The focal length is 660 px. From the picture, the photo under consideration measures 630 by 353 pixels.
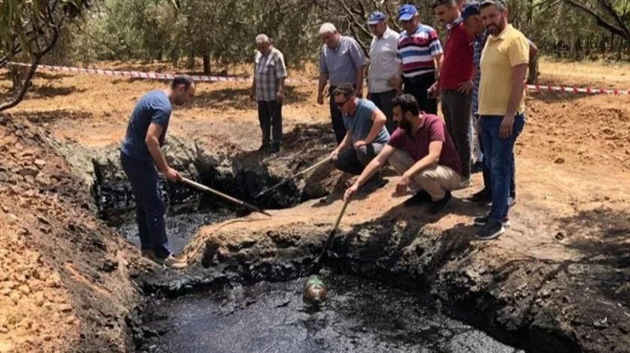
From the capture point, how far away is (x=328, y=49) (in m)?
7.61

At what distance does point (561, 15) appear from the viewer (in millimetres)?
15922

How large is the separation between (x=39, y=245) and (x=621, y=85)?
12662mm

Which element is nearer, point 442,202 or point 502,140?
point 502,140

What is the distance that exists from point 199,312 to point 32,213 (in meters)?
1.71

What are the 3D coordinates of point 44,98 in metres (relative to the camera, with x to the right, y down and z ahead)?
(-6.06, -1.76, 14.90)

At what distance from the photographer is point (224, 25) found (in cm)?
1491

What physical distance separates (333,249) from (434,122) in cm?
155

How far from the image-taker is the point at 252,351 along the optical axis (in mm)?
4742

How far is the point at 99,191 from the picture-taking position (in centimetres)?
923

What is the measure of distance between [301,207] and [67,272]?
299 centimetres

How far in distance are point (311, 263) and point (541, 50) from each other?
933 inches

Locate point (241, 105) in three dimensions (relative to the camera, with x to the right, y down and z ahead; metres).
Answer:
(-1.44, -1.40, 13.08)

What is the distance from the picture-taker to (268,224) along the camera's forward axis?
647 centimetres

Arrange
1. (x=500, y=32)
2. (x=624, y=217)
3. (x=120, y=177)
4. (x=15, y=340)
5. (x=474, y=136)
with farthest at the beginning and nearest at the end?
(x=120, y=177), (x=474, y=136), (x=624, y=217), (x=500, y=32), (x=15, y=340)

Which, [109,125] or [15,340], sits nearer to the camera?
[15,340]

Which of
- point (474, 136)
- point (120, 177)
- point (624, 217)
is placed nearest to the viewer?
point (624, 217)

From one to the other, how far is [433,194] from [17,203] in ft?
12.1

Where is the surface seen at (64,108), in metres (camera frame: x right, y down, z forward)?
(-4.98, -1.35, 13.18)

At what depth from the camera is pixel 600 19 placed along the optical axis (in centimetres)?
455

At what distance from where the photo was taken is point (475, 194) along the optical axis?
20.0ft

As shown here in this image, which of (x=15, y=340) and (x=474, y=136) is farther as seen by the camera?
(x=474, y=136)

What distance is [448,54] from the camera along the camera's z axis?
238 inches
